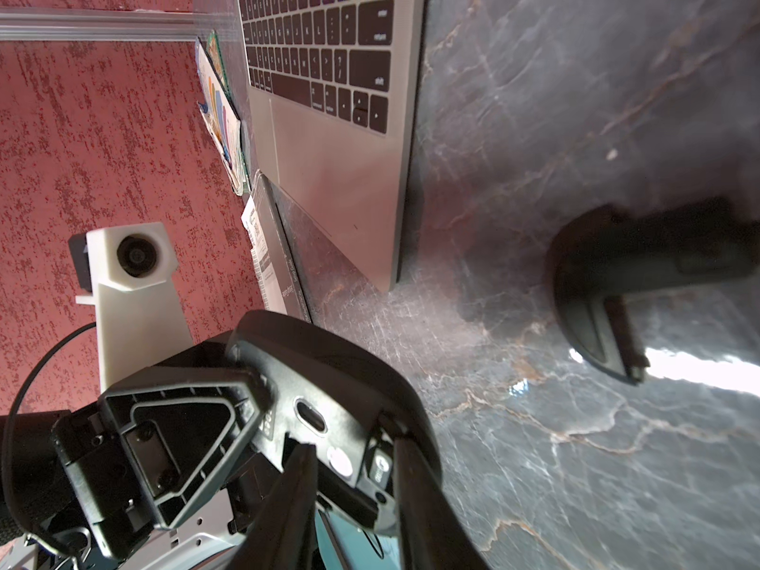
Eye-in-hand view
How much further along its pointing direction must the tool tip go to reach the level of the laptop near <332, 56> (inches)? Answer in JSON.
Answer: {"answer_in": 6.8}
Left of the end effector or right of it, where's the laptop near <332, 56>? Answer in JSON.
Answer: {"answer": "left"}
